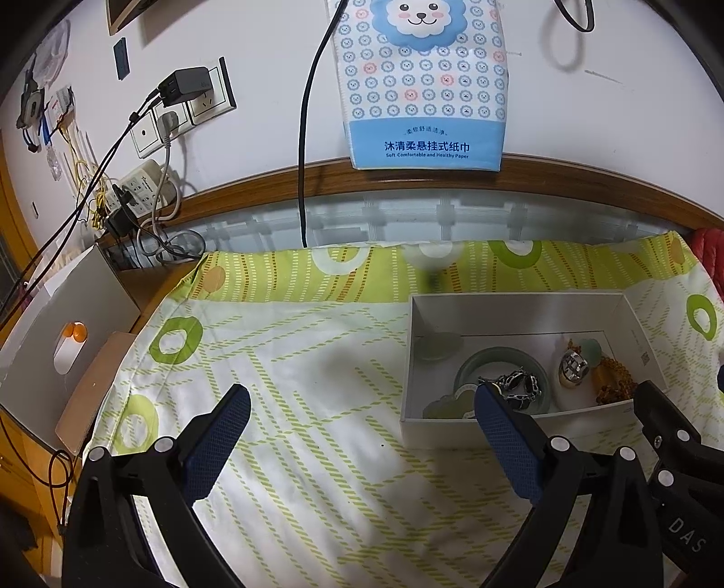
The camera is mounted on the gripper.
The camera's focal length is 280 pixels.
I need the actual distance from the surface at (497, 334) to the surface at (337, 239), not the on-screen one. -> 0.280 m.
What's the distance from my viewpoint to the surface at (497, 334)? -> 0.202 m.
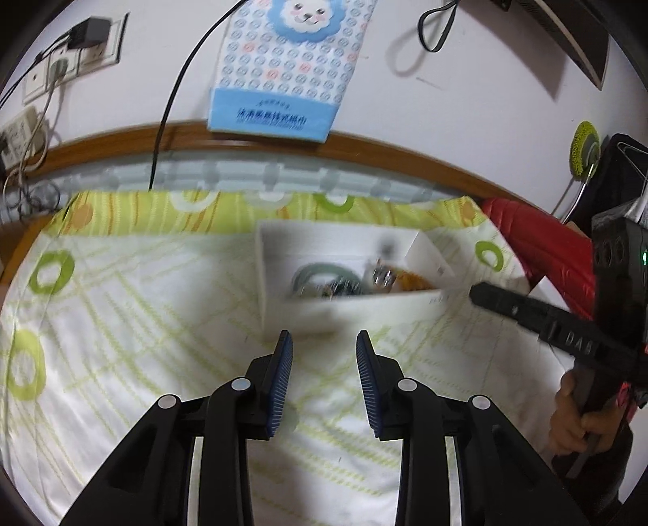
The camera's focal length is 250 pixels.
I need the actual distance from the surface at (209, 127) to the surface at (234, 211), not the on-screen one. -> 0.107 m.
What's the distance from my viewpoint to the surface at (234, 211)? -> 0.278 m.
